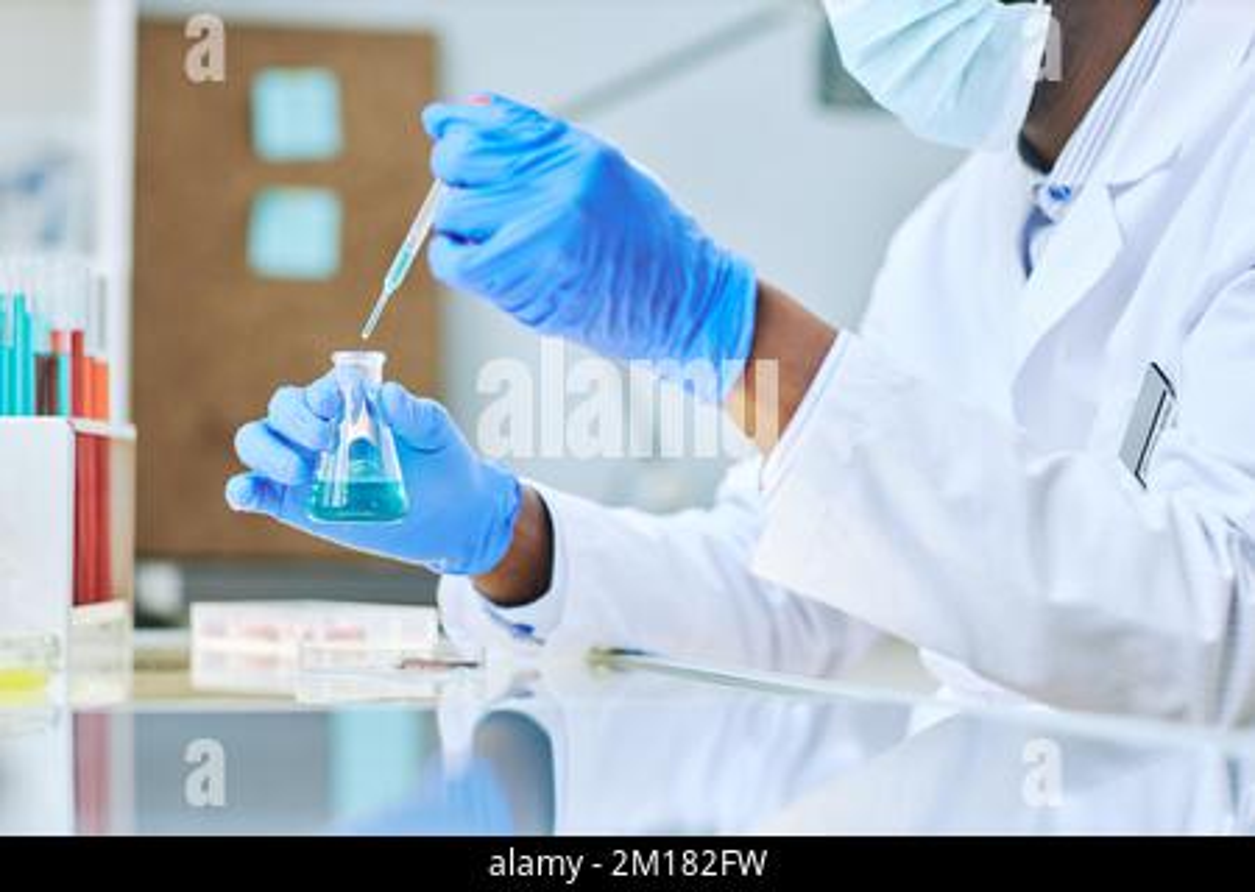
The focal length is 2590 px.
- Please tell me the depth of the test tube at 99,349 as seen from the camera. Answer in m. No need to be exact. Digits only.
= 1.4
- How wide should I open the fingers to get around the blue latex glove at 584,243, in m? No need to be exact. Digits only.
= 0.1
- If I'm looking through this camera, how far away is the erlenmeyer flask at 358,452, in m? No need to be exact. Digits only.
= 1.3
